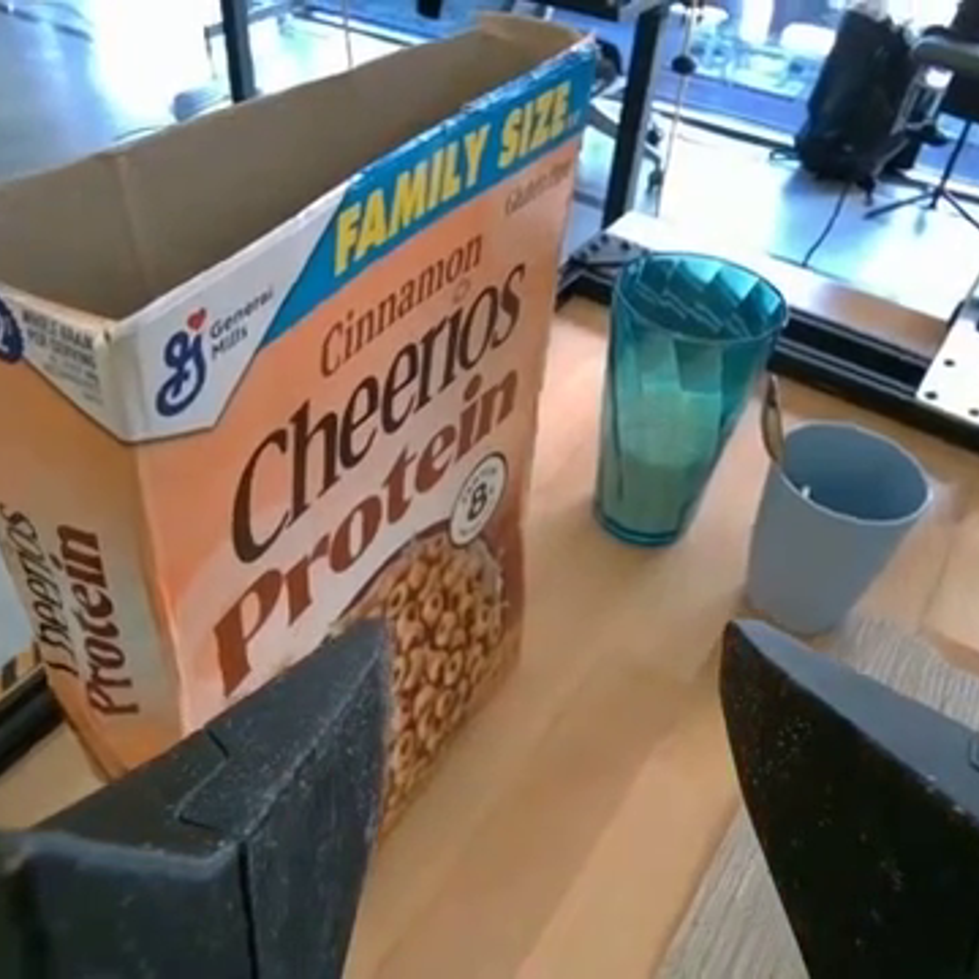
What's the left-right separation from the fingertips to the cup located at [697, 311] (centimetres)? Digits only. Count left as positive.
-11.4
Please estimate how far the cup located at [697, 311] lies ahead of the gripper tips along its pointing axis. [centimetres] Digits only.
40.5
